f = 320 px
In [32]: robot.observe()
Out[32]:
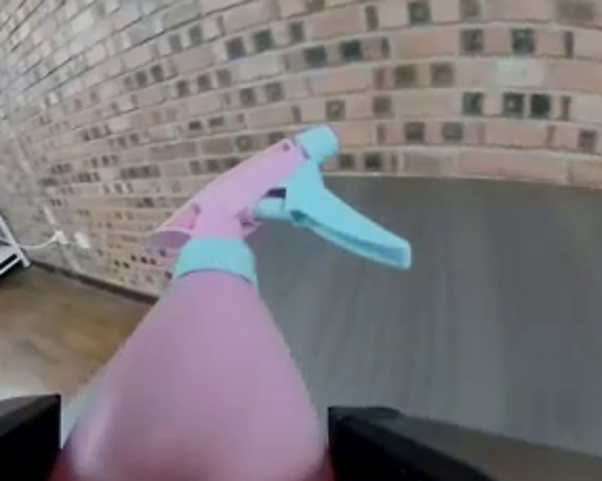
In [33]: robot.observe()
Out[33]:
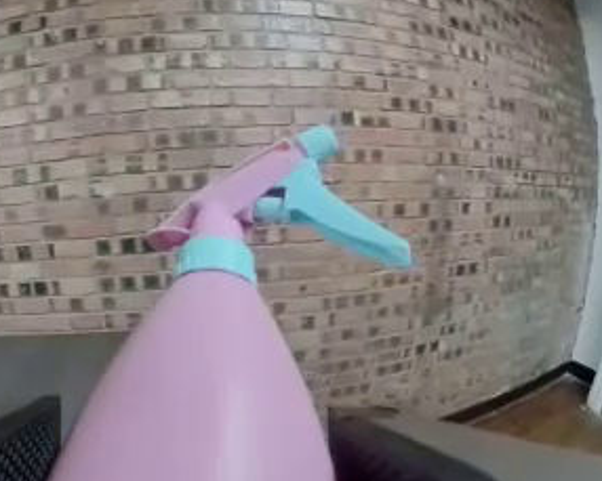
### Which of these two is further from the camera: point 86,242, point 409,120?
point 409,120

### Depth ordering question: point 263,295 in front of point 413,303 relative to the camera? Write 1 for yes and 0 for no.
1

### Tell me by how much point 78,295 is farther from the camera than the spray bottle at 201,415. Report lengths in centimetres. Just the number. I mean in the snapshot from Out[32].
154.5

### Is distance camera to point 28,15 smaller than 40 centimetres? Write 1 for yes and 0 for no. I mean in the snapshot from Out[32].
0

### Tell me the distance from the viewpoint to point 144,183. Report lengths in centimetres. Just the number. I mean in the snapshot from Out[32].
104.6

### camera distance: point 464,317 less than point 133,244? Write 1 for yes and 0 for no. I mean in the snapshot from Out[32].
1

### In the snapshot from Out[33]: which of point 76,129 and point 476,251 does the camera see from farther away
point 476,251

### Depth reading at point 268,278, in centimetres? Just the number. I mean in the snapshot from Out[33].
102.3

